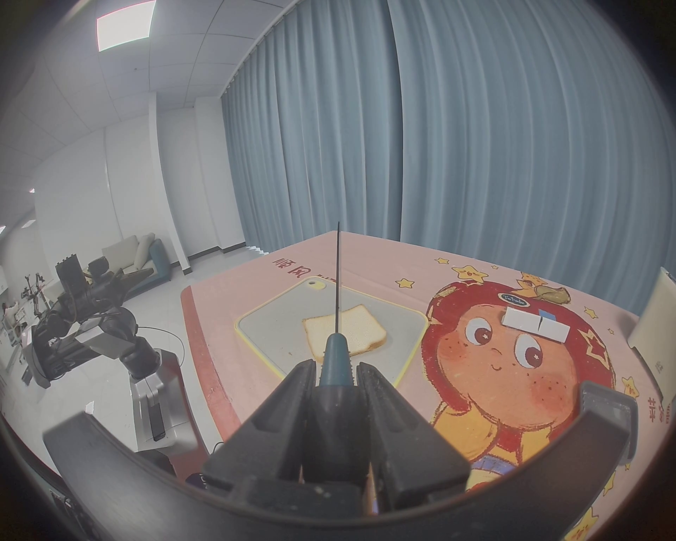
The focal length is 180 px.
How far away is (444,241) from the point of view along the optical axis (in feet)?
2.941

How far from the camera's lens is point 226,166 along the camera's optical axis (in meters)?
2.576

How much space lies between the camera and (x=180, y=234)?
8.353ft

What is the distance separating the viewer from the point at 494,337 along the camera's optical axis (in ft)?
0.653

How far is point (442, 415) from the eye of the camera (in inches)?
5.15

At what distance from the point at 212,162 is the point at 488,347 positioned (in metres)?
3.752

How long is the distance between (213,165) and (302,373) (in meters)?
3.655

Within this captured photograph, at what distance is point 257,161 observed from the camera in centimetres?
191.1

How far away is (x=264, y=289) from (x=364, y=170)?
0.985 m

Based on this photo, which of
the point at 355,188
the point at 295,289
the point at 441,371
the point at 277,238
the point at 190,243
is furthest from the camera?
the point at 190,243

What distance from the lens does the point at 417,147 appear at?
2.555 feet

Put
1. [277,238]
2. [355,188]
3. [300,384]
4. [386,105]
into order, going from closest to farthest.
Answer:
[300,384] → [386,105] → [355,188] → [277,238]

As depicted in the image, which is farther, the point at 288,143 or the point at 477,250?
the point at 288,143

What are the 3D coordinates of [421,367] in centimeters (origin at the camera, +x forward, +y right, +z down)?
(18.4, 9.6, 11.2)

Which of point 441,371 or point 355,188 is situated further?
point 355,188

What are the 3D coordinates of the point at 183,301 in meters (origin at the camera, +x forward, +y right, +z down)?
(0.341, -0.356, 0.072)

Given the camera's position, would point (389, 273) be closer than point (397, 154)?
Yes

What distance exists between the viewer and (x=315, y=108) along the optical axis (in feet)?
3.494

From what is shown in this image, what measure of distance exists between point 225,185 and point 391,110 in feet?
9.843

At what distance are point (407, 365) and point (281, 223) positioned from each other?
2084mm

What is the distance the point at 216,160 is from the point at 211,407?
3.614m

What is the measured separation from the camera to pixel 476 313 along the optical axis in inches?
9.66

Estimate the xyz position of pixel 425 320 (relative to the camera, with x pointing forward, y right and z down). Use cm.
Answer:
(24.8, 12.8, 7.4)
